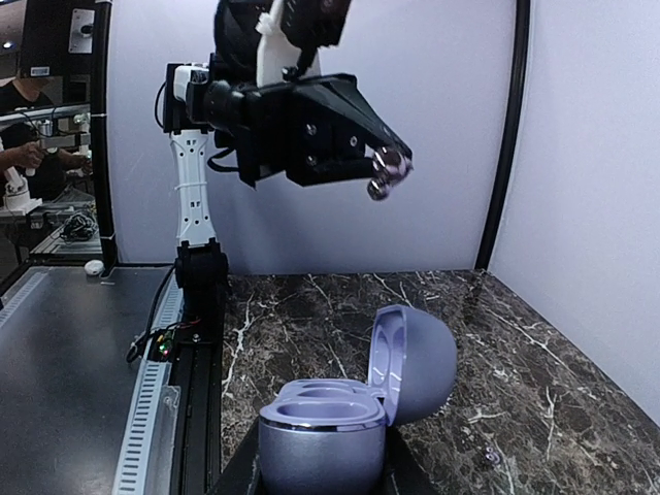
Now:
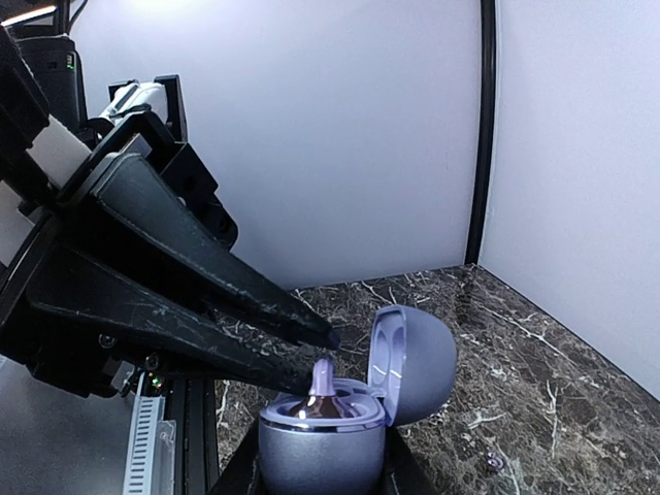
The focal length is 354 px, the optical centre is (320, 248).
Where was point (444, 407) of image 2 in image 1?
[446, 401]
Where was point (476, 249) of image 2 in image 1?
[487, 255]
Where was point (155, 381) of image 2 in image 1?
[162, 347]
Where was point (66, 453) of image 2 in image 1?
[66, 408]
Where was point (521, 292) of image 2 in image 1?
[527, 301]
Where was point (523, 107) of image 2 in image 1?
[547, 121]
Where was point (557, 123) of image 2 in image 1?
[579, 139]
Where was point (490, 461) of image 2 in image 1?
[487, 455]
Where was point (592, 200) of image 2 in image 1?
[606, 217]
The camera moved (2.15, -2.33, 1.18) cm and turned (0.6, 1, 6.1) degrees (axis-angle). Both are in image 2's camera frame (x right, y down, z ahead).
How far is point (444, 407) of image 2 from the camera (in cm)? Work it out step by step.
In image 1: (446, 401)
Lens distortion: too large to triangulate
Estimated depth ≈ 46.9 cm
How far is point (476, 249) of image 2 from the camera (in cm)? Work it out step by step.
In image 1: (487, 255)
Lens distortion: too large to triangulate
Estimated depth ≈ 98.2 cm
